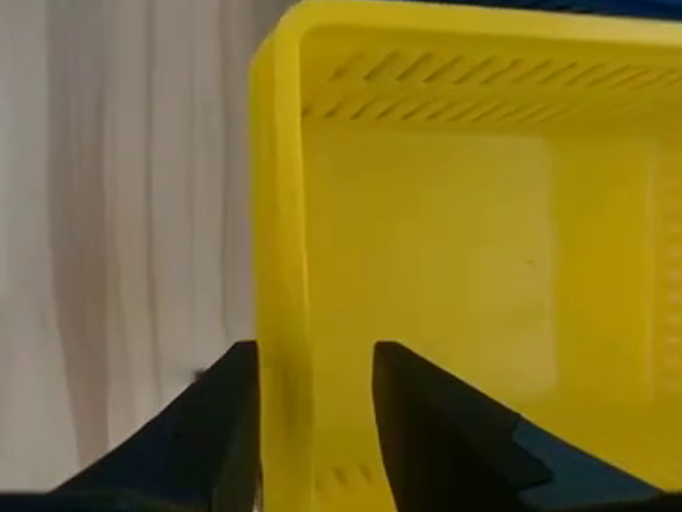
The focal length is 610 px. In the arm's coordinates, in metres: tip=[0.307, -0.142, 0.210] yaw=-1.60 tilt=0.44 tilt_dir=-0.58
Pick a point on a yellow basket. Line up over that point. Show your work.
Yellow basket: at (563, 189)
Going straight down, the gripper lands at: (317, 360)
Error right in the picture ≈ 0.109 m
Error up in the picture ≈ 0.045 m
Picture right, in the arm's axes = (cos(yaw), sin(yaw)) = (cos(-1.60), sin(-1.60)) = (-0.029, -1.000)
Picture up, in the arm's axes = (-sin(yaw), cos(yaw)) = (1.000, -0.029)
Move = error right * picture right + error up * picture up = 0.109 * (-0.029, -1.000) + 0.045 * (1.000, -0.029) = (0.042, -0.110) m
Target = tip + move = (0.307, -0.142) + (0.042, -0.110) = (0.349, -0.252) m
Length of the move = sqrt(0.042^2 + (-0.110)^2) = 0.118 m
Lined up to begin with (within 0.02 m)? 0.118 >= 0.02, so no
